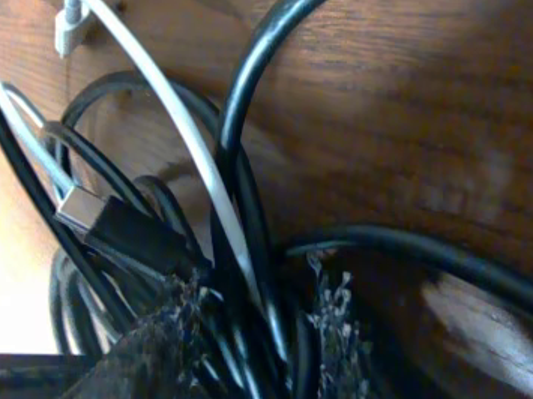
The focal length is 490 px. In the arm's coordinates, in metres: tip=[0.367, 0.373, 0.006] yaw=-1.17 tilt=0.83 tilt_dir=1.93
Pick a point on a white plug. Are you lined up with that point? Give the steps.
White plug: pixel (75, 18)
Going straight down, the gripper lands at: (266, 307)
Offset right in the image ≈ -0.085 m
Offset up in the image ≈ 0.047 m
Image right, in the arm's axes = (cos(yaw), sin(yaw)) = (cos(-1.17), sin(-1.17)) = (0.390, -0.921)
Image up, in the arm's axes = (-sin(yaw), cos(yaw)) = (0.921, 0.390)
Move = offset right * image right + offset up * image up = -0.085 * (0.390, -0.921) + 0.047 * (0.921, 0.390) = (0.010, 0.097) m
Target = tip + move = (0.367, 0.373) + (0.010, 0.097) = (0.377, 0.470) m
Length of the move = sqrt(0.010^2 + 0.097^2) = 0.098 m
Lined up (within 0.02 m)? 0.098 >= 0.02, so no
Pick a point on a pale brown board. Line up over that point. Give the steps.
Pale brown board: pixel (493, 108)
Going straight down, the gripper lands at: (266, 307)
Offset right in the image ≈ 0.032 m
Offset up in the image ≈ 0.048 m
Image right, in the arm's axes = (cos(yaw), sin(yaw)) = (cos(-1.17), sin(-1.17)) = (0.390, -0.921)
Image up, in the arm's axes = (-sin(yaw), cos(yaw)) = (0.921, 0.390)
Move = offset right * image right + offset up * image up = 0.032 * (0.390, -0.921) + 0.048 * (0.921, 0.390) = (0.057, -0.011) m
Target = tip + move = (0.367, 0.373) + (0.057, -0.011) = (0.424, 0.362) m
Length of the move = sqrt(0.057^2 + (-0.011)^2) = 0.058 m
Lined up before moving (within 0.02 m)? 0.058 >= 0.02, so no
